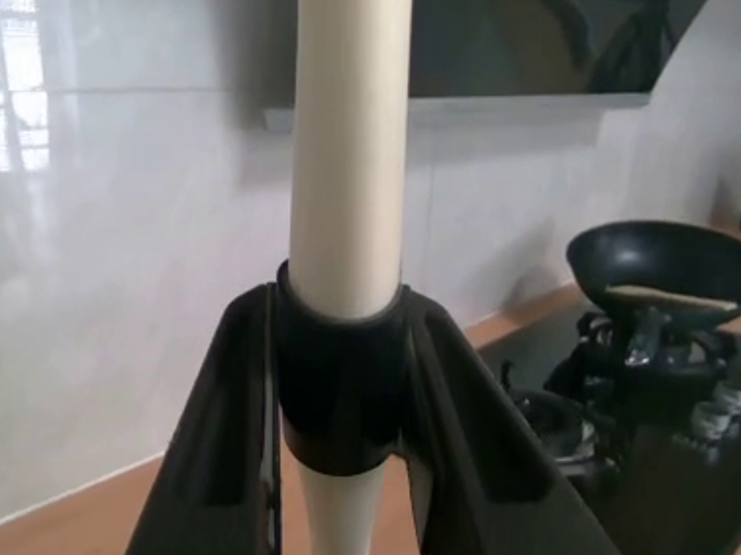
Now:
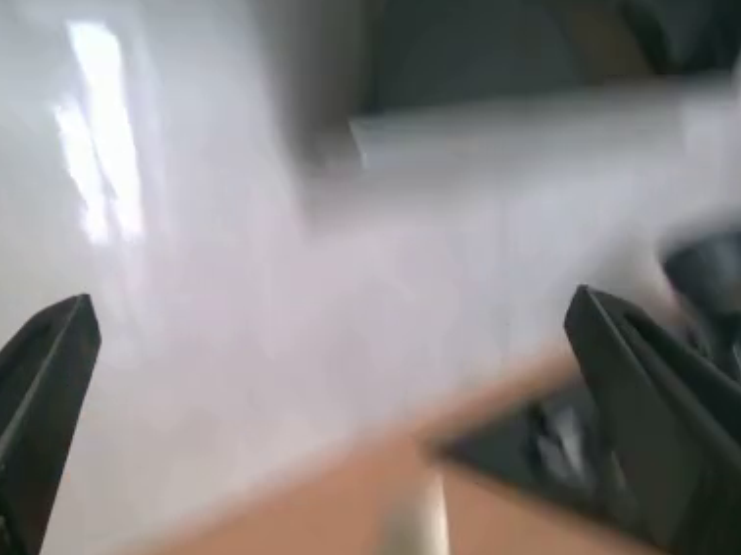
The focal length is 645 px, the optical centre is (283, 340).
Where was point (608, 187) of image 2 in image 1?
[524, 176]
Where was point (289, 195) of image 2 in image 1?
[215, 148]
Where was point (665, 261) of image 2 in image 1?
[570, 253]
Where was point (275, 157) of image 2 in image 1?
[204, 106]
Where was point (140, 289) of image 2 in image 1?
[47, 232]
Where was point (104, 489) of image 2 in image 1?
out of view
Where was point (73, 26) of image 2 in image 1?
out of view
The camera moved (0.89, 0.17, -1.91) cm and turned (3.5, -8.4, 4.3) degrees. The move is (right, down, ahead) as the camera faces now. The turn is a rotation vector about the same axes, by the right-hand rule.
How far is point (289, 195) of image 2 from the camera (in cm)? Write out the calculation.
In image 1: (215, 148)
Lens distortion: small
With the camera's turn undone = (215, 148) rotated by (-3.5, 8.4, -4.3) degrees = (298, 193)
Parallax in x = 298 − 289 = 9 px, too small to triangulate
Estimated depth ≈ 72.4 cm
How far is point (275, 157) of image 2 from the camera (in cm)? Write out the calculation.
In image 1: (204, 106)
Lens distortion: small
With the camera's turn undone = (204, 106) rotated by (-3.5, 8.4, -4.3) degrees = (284, 154)
Parallax in x = 284 − 275 = 9 px, too small to triangulate
Estimated depth ≈ 70.3 cm
